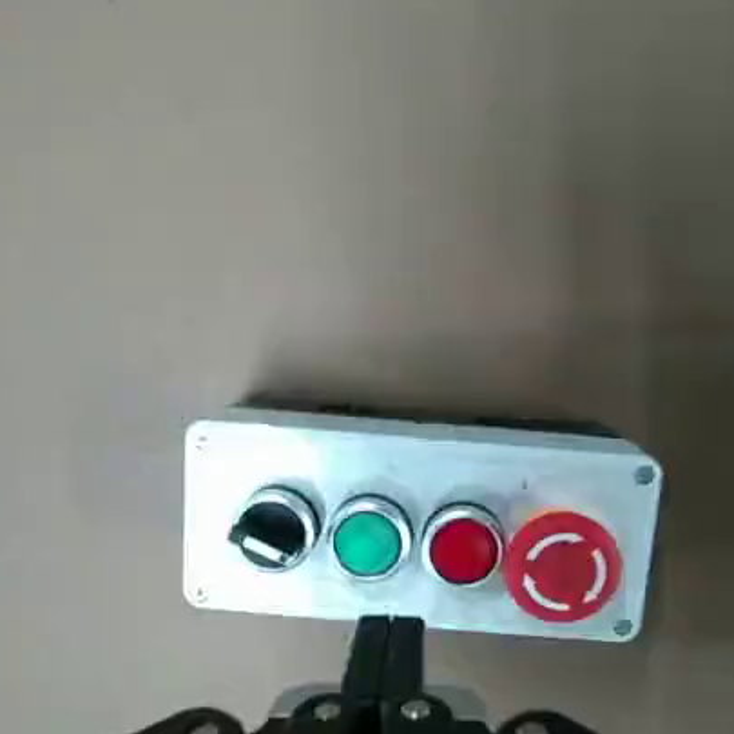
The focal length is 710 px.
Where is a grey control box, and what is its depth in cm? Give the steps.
Pixel: (419, 526)
Edges: (184, 507), (653, 540)
Apparent size = sqrt((653 - 184)^2 + (540 - 507)^2) = 470 px
Actual size: about 16.9 cm
Distance = focal length * actual size / apparent size = 710 * 16.9 / 470 = 25.5 cm
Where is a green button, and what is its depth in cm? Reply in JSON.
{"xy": [368, 540], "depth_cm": 24.1}
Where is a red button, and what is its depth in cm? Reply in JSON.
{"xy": [464, 548], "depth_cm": 24.1}
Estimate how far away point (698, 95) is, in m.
0.288
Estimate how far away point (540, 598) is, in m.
0.233
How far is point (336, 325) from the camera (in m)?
0.306
